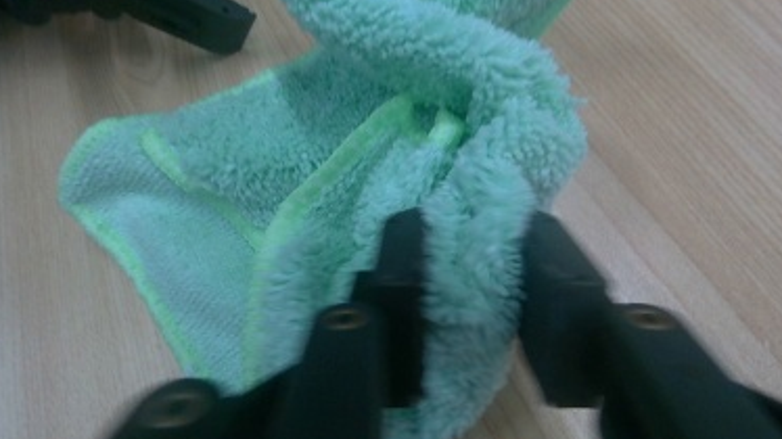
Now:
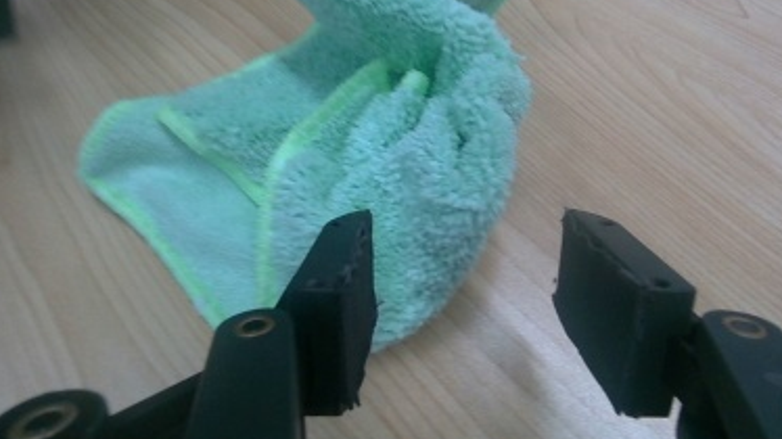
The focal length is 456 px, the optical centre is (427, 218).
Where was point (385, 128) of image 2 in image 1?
moved
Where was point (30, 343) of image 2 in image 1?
out of view
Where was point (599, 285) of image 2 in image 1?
on the gripper
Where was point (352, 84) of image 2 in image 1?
moved
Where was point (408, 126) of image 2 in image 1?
moved
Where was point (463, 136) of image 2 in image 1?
moved
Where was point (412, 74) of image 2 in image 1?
moved
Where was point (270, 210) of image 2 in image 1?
moved
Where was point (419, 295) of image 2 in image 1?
moved
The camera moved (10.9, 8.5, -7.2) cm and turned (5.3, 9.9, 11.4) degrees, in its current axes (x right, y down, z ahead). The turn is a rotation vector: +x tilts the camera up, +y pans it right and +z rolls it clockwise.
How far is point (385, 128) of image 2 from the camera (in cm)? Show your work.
Match in image 1: it moved, so can't triangulate
Estimated depth ~ 16.3 cm
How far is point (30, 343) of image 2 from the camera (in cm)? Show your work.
Match in image 1: out of view, so can't triangulate
Estimated depth ~ 15.8 cm
